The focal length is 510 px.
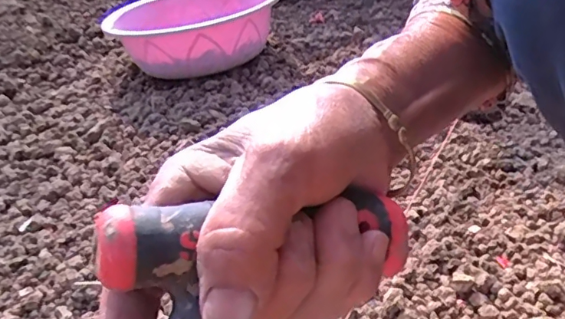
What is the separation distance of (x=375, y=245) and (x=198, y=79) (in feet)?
2.88

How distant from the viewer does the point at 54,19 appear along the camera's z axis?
1.31 meters

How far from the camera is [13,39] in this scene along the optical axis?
120.5cm

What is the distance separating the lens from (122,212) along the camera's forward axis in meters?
0.16

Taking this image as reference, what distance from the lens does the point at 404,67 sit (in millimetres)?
246

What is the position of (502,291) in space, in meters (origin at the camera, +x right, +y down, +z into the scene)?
(0.225, 0.135, 0.513)

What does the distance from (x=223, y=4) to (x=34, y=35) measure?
47.5 centimetres

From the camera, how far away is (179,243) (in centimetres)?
16.1

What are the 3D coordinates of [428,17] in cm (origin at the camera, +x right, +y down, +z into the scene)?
(8.7, -8.5, 29.8)

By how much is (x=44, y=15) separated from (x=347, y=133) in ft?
4.43

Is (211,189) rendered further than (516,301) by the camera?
No

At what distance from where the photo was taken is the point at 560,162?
0.68 m

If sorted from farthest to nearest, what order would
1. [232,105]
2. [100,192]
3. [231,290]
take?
1. [232,105]
2. [100,192]
3. [231,290]

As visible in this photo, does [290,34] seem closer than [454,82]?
No

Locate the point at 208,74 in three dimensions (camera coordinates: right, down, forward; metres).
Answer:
(-0.150, -0.171, 1.028)

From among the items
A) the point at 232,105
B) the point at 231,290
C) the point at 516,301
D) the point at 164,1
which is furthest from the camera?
the point at 164,1

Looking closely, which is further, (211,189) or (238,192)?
(211,189)

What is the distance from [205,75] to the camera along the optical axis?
1.03 m

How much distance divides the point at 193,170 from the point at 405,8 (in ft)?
4.00

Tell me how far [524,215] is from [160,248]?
559 millimetres

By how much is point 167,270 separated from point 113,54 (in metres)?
1.15

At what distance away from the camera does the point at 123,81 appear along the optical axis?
107.9 cm

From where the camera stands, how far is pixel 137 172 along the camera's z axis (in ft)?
2.53
